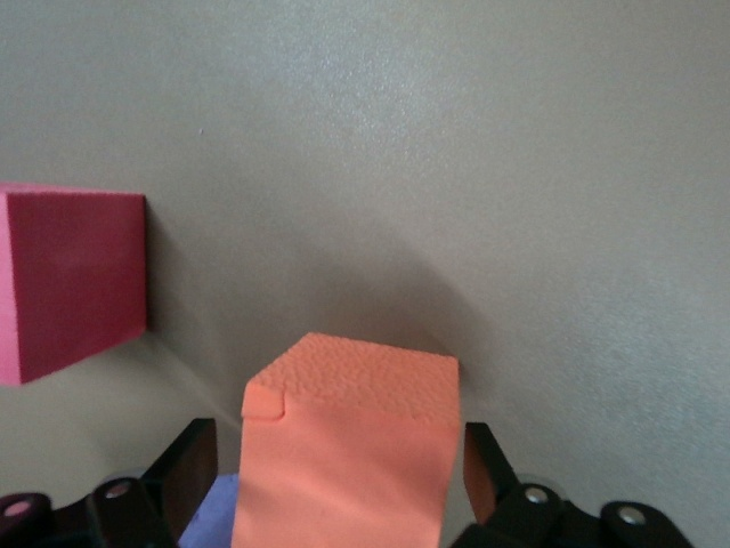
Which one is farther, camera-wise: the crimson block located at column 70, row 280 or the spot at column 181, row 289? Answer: The spot at column 181, row 289.
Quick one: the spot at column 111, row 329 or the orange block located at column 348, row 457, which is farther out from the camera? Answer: The spot at column 111, row 329.
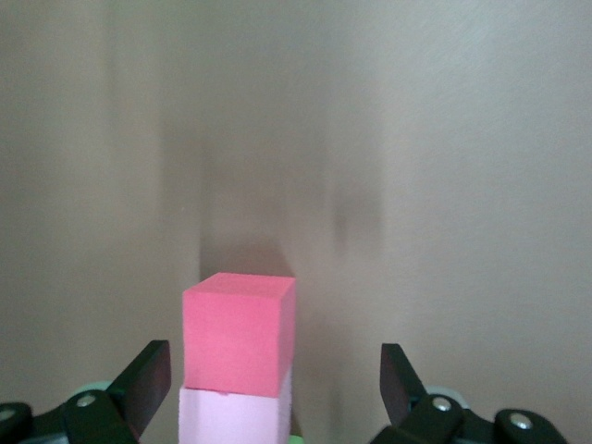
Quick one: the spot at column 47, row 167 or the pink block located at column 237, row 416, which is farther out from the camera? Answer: The spot at column 47, row 167.
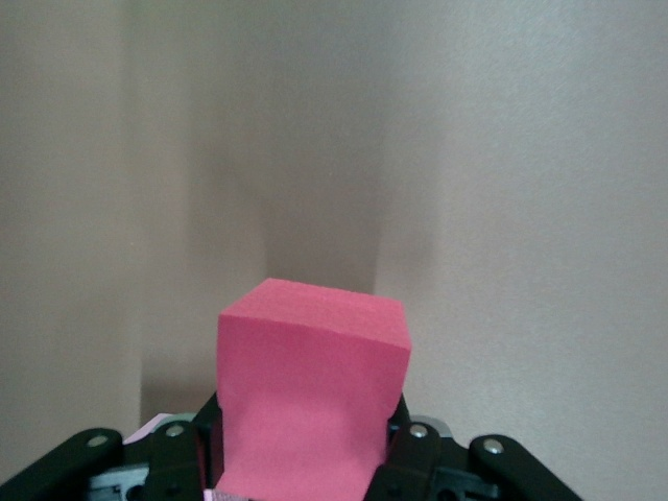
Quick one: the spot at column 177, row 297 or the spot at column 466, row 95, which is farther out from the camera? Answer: The spot at column 177, row 297.
